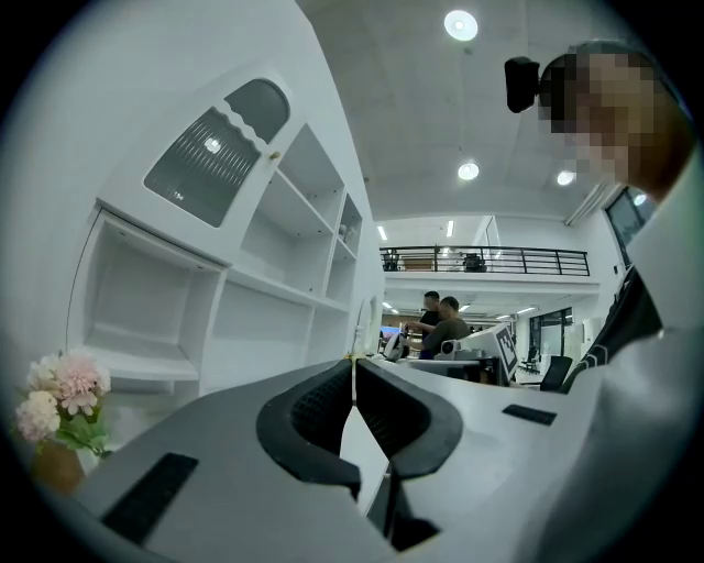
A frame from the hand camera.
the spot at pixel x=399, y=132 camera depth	12.6 ft
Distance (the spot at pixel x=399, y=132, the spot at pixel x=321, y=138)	15.0 ft
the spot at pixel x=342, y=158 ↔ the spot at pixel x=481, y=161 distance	17.9 ft
